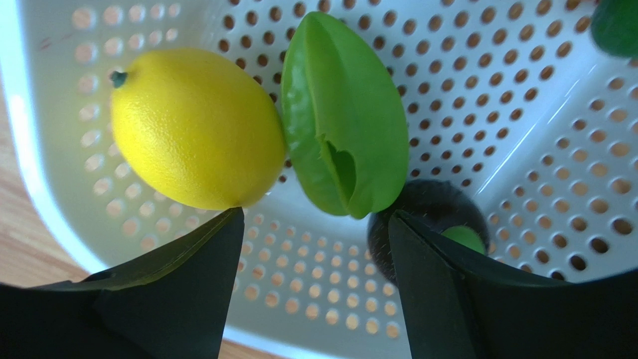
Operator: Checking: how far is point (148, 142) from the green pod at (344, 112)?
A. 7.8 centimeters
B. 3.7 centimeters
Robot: A
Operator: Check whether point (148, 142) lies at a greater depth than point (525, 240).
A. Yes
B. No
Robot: B
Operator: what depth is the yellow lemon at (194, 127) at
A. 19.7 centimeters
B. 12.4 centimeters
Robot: B
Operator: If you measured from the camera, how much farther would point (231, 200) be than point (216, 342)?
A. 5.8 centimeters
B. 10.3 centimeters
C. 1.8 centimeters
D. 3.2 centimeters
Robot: D
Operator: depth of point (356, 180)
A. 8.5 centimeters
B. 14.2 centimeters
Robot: B
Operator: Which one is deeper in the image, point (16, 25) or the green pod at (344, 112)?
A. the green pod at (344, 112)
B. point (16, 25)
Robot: A
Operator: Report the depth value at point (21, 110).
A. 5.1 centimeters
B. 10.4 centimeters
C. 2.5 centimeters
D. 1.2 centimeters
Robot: B
